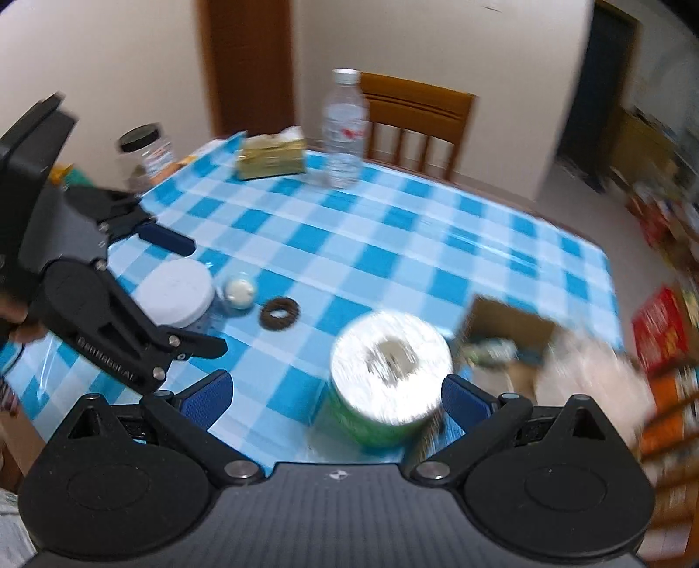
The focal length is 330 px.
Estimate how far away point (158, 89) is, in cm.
100.7
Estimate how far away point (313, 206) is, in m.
0.54
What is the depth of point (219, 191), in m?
0.57
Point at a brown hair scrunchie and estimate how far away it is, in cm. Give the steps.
Position in the image: (270, 322)
Edges: (260, 314), (299, 314)
Size in pixels = 299 - 260 = 39 px
Real size ~ 4.8 cm
Distance = focal length * real size / size in pixels = 330 * 4.8 / 39 = 40.6 cm
